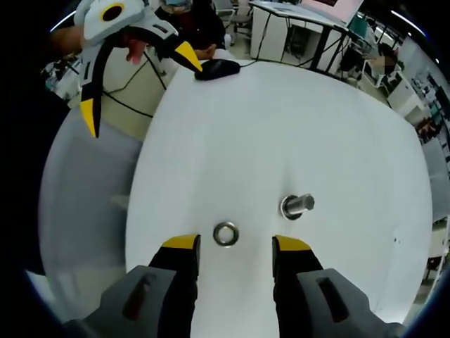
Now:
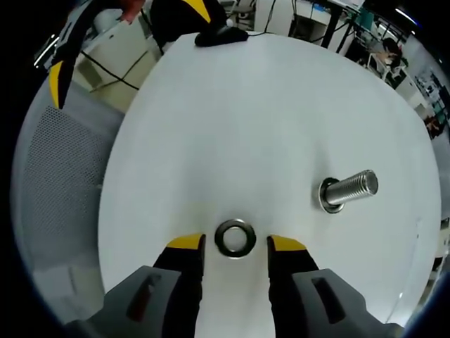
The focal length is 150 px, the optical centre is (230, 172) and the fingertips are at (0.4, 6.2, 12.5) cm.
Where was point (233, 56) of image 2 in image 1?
[226, 89]
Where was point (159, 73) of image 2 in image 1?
[167, 105]
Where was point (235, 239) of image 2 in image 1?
[226, 234]
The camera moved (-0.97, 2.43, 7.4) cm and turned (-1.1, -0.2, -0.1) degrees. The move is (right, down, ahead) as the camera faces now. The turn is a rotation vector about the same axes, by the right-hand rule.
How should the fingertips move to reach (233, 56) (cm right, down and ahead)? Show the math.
In image 1: (226, 89)
Lens distortion: too large to triangulate
Depth ≈ 19.6 cm
Right of the camera ≈ 0.5 cm
Down from the camera ≈ -19.4 cm
Offset = (right, down, depth) - fingertips = (0.5, -19.4, 19.6) - (0.4, 6.2, 12.5) = (0.1, -25.6, 7.1) cm
Would closing now pinch that exact spot? no
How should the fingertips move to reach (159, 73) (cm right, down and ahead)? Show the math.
In image 1: (167, 105)
Lens distortion: too large to triangulate
Depth ≈ 19.0 cm
Right of the camera ≈ -11.8 cm
Down from the camera ≈ -16.5 cm
Offset = (right, down, depth) - fingertips = (-11.8, -16.5, 19.0) - (0.4, 6.2, 12.5) = (-12.2, -22.7, 6.5) cm
Would closing now pinch that exact spot? no
